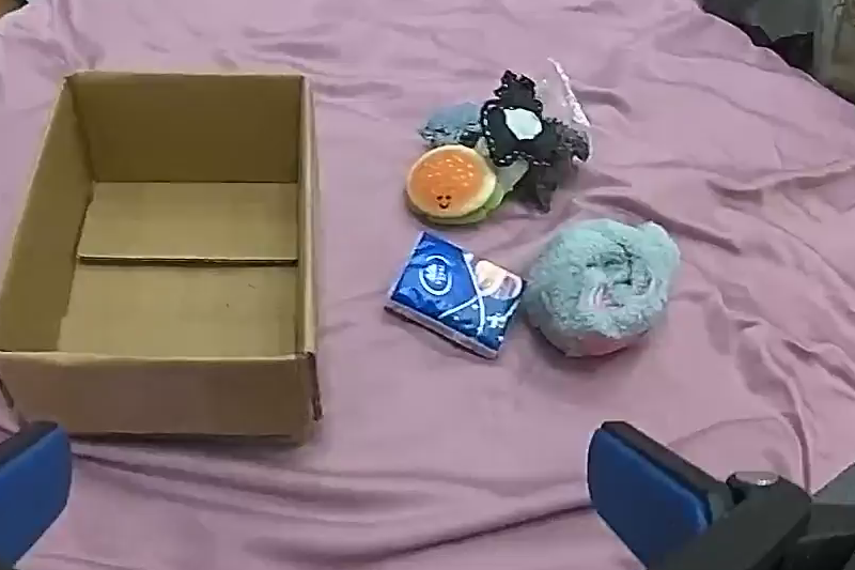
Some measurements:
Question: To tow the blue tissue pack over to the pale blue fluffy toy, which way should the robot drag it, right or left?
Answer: Right.

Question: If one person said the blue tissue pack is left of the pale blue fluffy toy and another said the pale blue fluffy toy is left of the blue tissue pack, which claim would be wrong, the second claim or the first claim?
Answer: The second claim.

